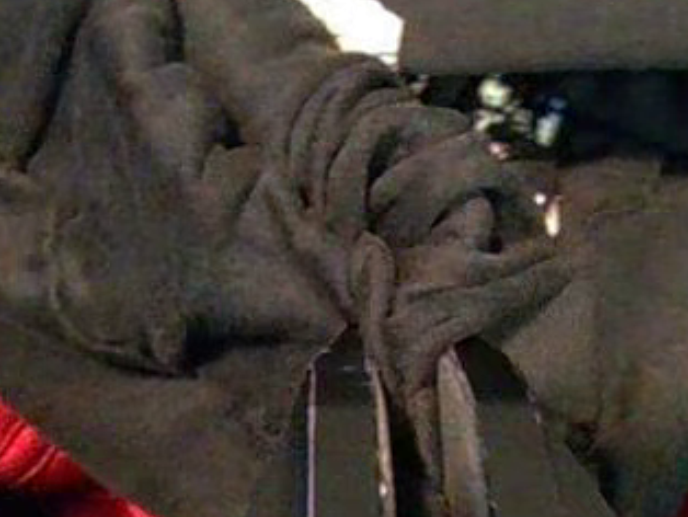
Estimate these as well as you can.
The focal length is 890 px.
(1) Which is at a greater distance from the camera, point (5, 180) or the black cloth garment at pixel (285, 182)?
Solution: point (5, 180)
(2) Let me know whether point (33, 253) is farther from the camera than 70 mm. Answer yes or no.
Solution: yes
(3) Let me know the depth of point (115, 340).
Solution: 133 mm
